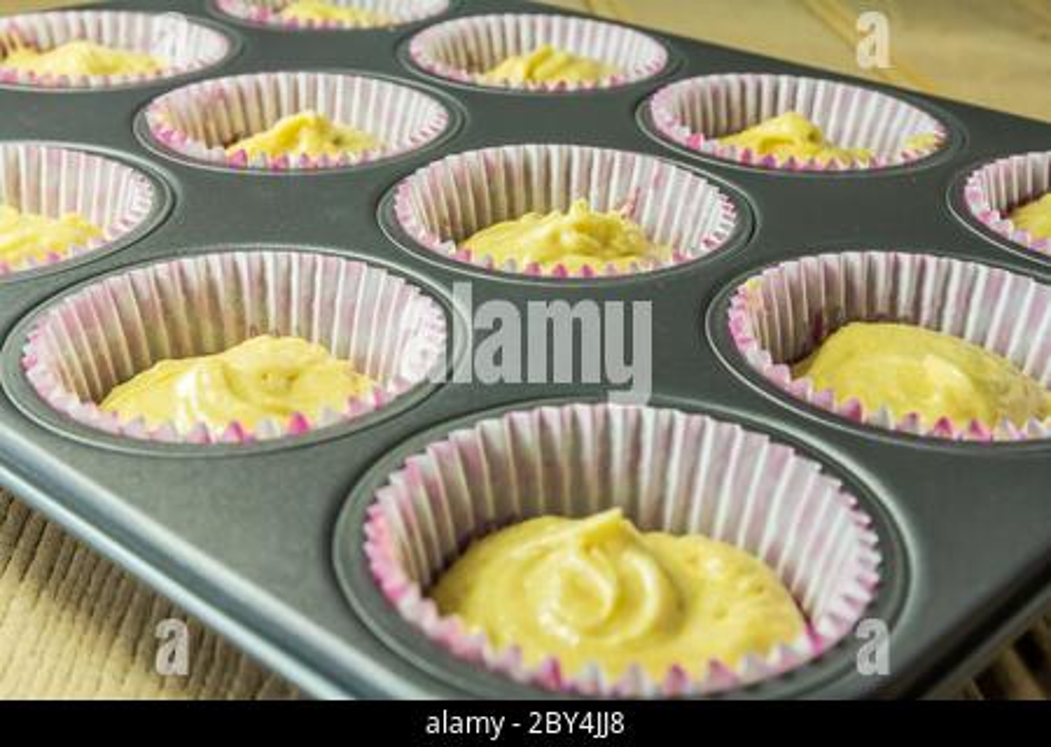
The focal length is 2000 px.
The yellow cake batter @ (620, 598) sits 10.2 inches from the camera.
Tip to tip, the paper cupcake liner @ (655, 498) measures about 2.8 inches.
Size-wise, of the pink striped liner @ (223, 320) and the yellow cake batter @ (620, 598), the bigger one is the pink striped liner.
Of the paper cupcake liner @ (655, 498) and the pink striped liner @ (223, 320), the one farther from the camera is the pink striped liner.
